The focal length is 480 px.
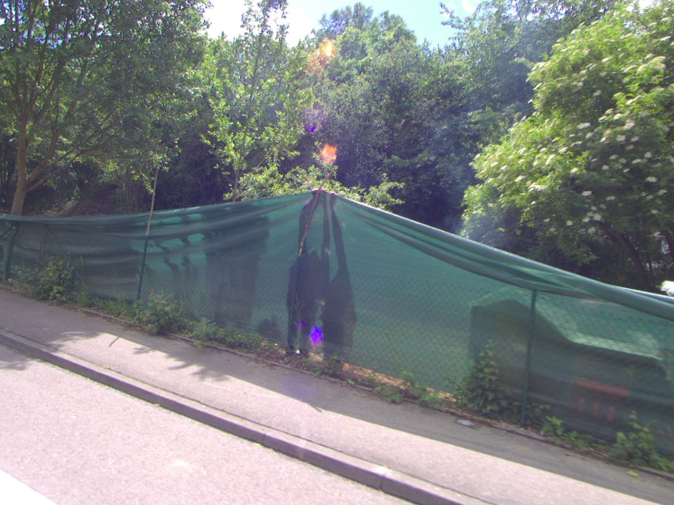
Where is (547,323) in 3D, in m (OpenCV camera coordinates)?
(2.03, 0.67, 4.80)

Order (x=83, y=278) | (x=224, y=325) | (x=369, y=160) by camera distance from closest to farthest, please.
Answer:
(x=224, y=325), (x=83, y=278), (x=369, y=160)

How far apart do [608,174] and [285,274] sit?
18.5ft

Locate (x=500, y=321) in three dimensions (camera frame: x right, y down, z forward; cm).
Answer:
(164, 67, 496)

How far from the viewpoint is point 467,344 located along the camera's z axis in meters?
5.02

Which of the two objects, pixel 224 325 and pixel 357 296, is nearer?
pixel 357 296

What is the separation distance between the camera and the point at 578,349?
466cm

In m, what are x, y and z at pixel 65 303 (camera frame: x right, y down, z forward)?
(-4.62, 0.83, 7.81)

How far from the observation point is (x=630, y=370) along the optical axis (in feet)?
14.6

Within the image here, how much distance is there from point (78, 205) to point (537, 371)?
101 ft

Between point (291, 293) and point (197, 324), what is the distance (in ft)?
5.68

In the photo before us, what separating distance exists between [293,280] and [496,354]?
8.32 feet

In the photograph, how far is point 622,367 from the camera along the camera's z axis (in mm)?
4469

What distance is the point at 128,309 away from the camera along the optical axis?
292 inches

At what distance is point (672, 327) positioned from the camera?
432cm

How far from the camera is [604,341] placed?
4.60 m

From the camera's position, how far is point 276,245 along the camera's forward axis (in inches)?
249

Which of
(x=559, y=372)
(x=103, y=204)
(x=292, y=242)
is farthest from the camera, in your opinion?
(x=103, y=204)

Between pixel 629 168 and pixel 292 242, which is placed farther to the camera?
pixel 629 168

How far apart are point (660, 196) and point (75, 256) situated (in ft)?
32.0

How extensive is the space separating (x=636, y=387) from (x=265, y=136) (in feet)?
22.5

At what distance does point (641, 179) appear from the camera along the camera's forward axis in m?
8.22

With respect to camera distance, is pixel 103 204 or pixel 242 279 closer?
pixel 242 279
